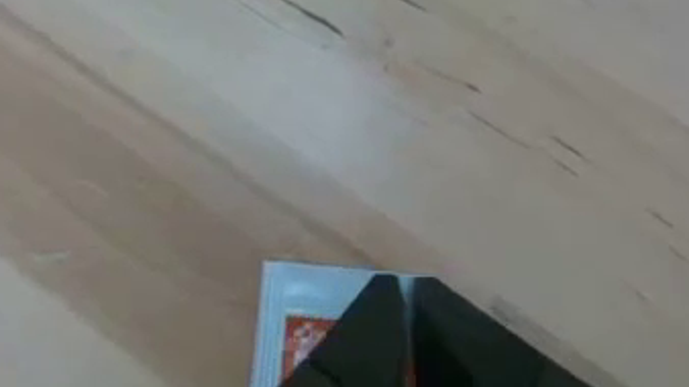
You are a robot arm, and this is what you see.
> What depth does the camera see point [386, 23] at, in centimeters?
It's roughly 11.3 centimeters from the lens.
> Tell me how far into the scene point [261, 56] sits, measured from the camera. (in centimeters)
11.2 centimeters, roughly.
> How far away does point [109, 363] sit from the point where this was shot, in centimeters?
Depth: 10.5 centimeters.
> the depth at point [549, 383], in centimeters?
About 7.0 centimeters from the camera.
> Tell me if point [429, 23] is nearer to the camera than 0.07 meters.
No
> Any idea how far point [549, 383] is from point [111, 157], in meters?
Looks like 0.077 meters.
